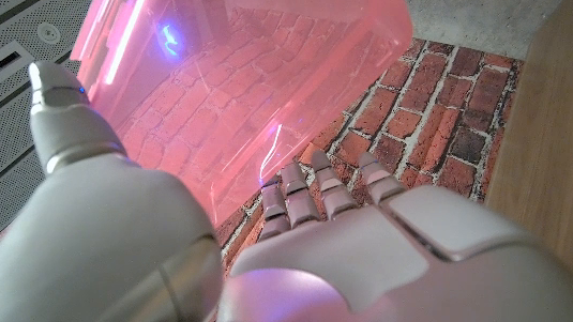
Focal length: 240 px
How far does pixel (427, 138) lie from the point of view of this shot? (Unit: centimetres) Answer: Around 54.7 cm.
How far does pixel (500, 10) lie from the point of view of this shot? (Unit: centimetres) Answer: Around 61.3 cm.
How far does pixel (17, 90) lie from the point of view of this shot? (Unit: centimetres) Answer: Around 89.6 cm.
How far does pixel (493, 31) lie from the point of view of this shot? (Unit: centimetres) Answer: Around 64.3 cm.
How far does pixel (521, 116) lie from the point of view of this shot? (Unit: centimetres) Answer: Around 47.4 cm.
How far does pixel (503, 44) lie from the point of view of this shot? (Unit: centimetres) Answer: Around 64.6 cm.
